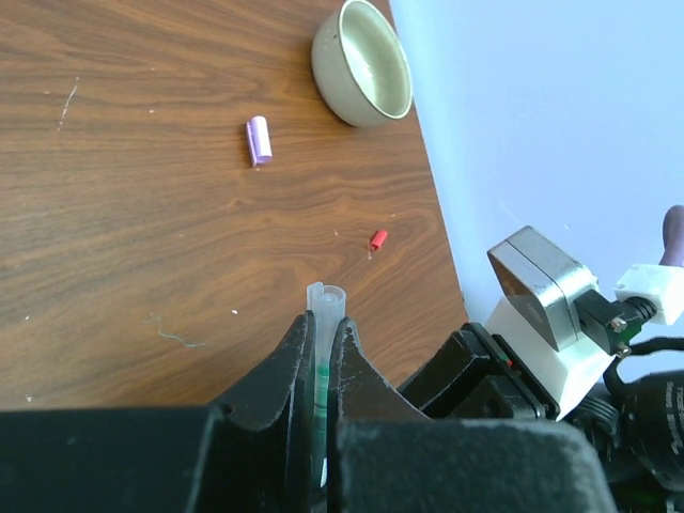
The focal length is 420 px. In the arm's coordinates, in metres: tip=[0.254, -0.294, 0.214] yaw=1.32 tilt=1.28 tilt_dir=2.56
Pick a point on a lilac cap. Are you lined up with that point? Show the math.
Lilac cap: pixel (258, 128)
Going straight down, the gripper lands at: (107, 353)
Gap right in the image ≈ 0.089 m
Gap up in the image ≈ 0.208 m
Image right, in the arm's axes = (cos(yaw), sin(yaw)) = (cos(1.32), sin(1.32)) = (0.248, 0.969)
Image up, in the arm's axes = (-sin(yaw), cos(yaw)) = (-0.969, 0.248)
Move = gap right × image right + gap up × image up = 0.089 × (0.248, 0.969) + 0.208 × (-0.969, 0.248) = (-0.179, 0.138) m
Goal = tip + move = (0.254, -0.294) + (-0.179, 0.138) = (0.075, -0.156) m
Distance to move = √((-0.179)² + 0.138²) = 0.226 m
Lined up (within 0.02 m)? 0.226 ≥ 0.02, so no
